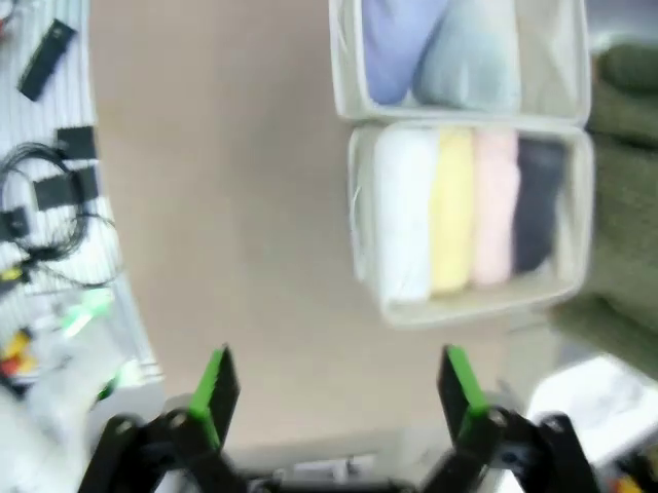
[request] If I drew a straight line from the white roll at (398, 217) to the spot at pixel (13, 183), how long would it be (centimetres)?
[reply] about 70.0 cm
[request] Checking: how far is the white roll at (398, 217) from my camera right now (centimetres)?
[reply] about 37.7 cm
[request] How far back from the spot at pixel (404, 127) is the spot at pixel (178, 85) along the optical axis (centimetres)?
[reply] about 7.5 cm
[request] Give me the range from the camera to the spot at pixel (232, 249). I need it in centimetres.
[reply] about 48.9 cm
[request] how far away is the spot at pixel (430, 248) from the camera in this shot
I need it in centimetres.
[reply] about 41.4 cm
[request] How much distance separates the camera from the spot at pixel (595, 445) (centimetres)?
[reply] about 87.4 cm
